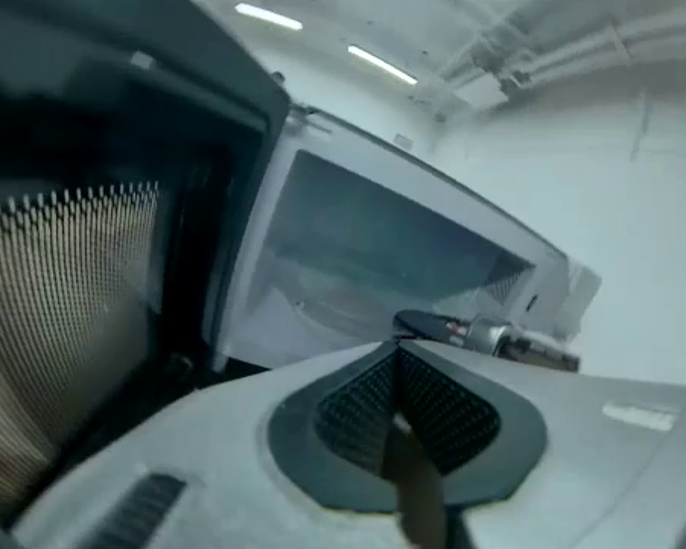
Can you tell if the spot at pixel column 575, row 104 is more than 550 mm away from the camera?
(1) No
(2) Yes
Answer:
2
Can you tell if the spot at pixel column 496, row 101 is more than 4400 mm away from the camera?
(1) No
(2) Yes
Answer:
1
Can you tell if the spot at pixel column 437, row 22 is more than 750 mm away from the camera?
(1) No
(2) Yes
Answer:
2
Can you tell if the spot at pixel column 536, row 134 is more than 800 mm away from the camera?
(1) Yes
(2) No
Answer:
1
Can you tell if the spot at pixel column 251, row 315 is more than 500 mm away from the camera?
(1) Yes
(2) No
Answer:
2
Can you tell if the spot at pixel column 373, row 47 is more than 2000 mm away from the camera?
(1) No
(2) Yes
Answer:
2
